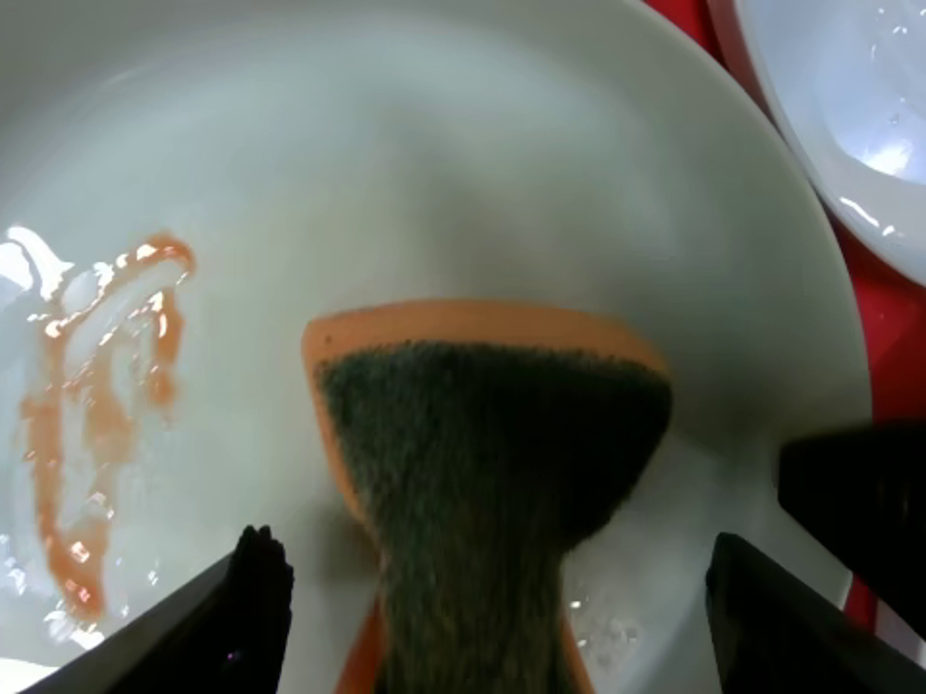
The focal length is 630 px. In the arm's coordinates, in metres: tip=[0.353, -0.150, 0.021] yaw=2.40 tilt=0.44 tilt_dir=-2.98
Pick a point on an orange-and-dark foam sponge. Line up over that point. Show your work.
Orange-and-dark foam sponge: at (490, 401)
Where the gripper would land: (492, 570)
Offset right in the image ≈ -0.002 m
Offset up in the image ≈ 0.027 m
Image right, in the arm's axes = (cos(yaw), sin(yaw)) = (cos(2.40), sin(2.40)) = (-0.737, 0.675)
Image up, in the arm's axes = (-sin(yaw), cos(yaw)) = (-0.675, -0.737)
Move = offset right × image right + offset up × image up = -0.002 × (-0.737, 0.675) + 0.027 × (-0.675, -0.737) = (-0.017, -0.021) m
Goal = tip + move = (0.353, -0.150) + (-0.017, -0.021) = (0.336, -0.171) m
Length of the move = √((-0.017)² + (-0.021)²) = 0.027 m
Lined up before the move (within 0.02 m)? 0.027 ≥ 0.02, so no
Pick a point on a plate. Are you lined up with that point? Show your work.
Plate: at (251, 164)
Where the gripper would land: (492, 570)
Offset right in the image ≈ -0.035 m
Offset up in the image ≈ 0.062 m
Image right, in the arm's axes = (cos(yaw), sin(yaw)) = (cos(2.40), sin(2.40)) = (-0.737, 0.675)
Image up, in the arm's axes = (-sin(yaw), cos(yaw)) = (-0.675, -0.737)
Move = offset right × image right + offset up × image up = -0.035 × (-0.737, 0.675) + 0.062 × (-0.675, -0.737) = (-0.016, -0.069) m
Goal = tip + move = (0.353, -0.150) + (-0.016, -0.069) = (0.337, -0.219) m
Length of the move = √((-0.016)² + (-0.069)²) = 0.071 m
Lined up (within 0.02 m)? 0.071 ≥ 0.02, so no
